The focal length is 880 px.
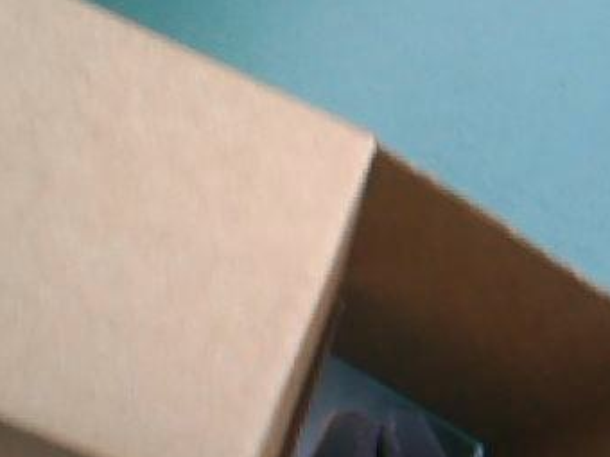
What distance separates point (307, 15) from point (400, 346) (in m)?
0.193

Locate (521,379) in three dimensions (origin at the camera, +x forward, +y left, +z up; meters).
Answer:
(0.322, -0.080, -0.056)

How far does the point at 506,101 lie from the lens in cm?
46.3

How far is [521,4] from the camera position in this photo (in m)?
0.484

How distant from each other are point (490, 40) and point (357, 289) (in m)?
0.208

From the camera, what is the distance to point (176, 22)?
0.446 m

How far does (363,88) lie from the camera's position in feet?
1.484

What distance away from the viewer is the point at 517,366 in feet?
1.035

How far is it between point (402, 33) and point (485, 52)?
4.6 centimetres

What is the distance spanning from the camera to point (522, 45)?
0.476 meters

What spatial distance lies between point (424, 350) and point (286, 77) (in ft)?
0.556

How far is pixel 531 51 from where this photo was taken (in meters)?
0.475

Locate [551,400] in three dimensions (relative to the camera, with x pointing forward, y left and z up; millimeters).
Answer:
(325, -92, -64)

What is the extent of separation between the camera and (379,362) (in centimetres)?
38.3

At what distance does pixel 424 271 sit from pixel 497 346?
0.150 feet

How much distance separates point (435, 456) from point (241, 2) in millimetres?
381

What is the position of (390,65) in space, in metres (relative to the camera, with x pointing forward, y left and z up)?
(0.459, -0.044, 0.085)

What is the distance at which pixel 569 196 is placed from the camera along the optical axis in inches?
17.76
